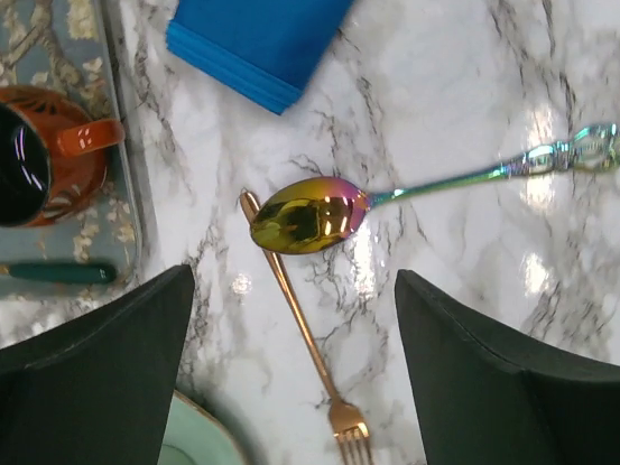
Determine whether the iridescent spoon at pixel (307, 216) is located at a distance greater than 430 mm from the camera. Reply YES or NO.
NO

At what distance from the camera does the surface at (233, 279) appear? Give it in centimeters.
29.2 cm

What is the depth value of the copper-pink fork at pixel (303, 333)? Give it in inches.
11.4 in

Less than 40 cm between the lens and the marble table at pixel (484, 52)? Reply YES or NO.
YES

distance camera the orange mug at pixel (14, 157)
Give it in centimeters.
26.7 cm

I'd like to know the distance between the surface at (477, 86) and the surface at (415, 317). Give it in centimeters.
15.8 cm

